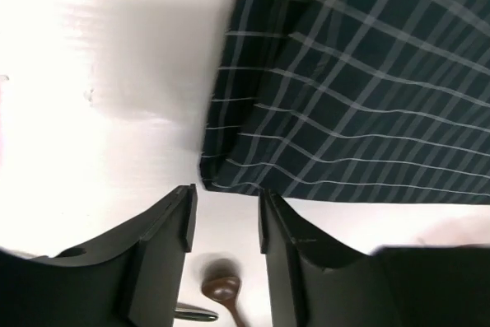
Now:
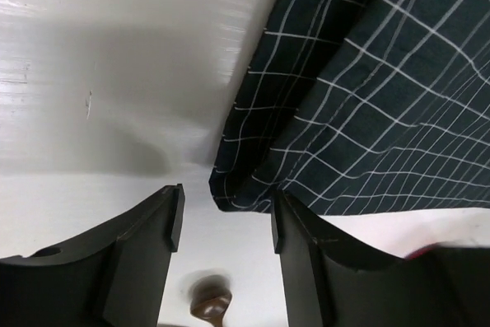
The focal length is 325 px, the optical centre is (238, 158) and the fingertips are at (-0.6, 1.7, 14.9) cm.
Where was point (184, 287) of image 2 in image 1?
[195, 268]
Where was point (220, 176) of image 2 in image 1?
[208, 161]
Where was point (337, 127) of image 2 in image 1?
[302, 113]
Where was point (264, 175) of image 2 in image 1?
[238, 157]
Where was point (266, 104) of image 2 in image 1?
[240, 95]
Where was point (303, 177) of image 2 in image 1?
[281, 161]
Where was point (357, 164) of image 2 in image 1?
[330, 148]
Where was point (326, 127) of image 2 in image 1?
[291, 113]
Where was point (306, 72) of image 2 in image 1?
[269, 66]
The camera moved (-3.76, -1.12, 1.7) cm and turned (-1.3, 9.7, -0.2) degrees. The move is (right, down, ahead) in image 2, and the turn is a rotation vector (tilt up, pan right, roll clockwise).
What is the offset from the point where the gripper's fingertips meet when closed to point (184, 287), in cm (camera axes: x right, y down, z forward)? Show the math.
Match in image 1: (195, 268)
Lens distortion: small
Without the rotation = (195, 268) rotated by (1.3, -9.7, 0.2) degrees = (137, 264)
Shift in x = 137 - 184 = -47 px
Pixels from centre = 137 - 238 = -101 px
Depth = (focal length * move right - pixels from centre * move ahead) / shift = (325 * (-3.76) - (-101) * 1.7) / (-47) = (-1222 - (-171.7)) / (-47) = -1050.3 / (-47) = 22.3 cm
Right of the camera = (x - centre x) * depth / focal length = (184 - 238) * 22.3 / 325 = -3.7 cm
Down from the camera = (y - centre y) * depth / focal length = (287 - 158) * 22.3 / 325 = 8.9 cm
Offset = (right, down, depth) - fingertips = (-3.7, 8.9, 22.3) - (-0.6, 1.7, 14.9) = (-3.1, 7.2, 7.4) cm
Would the fingertips close on that exact spot? no
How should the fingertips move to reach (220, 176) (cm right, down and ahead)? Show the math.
Match in image 1: (208, 161)
Lens distortion: small
Without the rotation = (208, 161) rotated by (1.3, -9.7, 0.2) degrees = (151, 153)
Shift in x = 151 - 220 = -69 px
Pixels from centre = 151 - 238 = -87 px
Depth = (focal length * move right - pixels from centre * move ahead) / shift = (325 * (-3.76) - (-87) * 1.7) / (-69) = (-1222 - (-147.9)) / (-69) = -1074.1 / (-69) = 15.6 cm
Right of the camera = (x - centre x) * depth / focal length = (220 - 238) * 15.6 / 325 = -0.9 cm
Down from the camera = (y - centre y) * depth / focal length = (176 - 158) * 15.6 / 325 = 0.9 cm
Offset = (right, down, depth) - fingertips = (-0.9, 0.9, 15.6) - (-0.6, 1.7, 14.9) = (-0.3, -0.8, 0.7) cm
Would the fingertips close on that exact spot? maybe
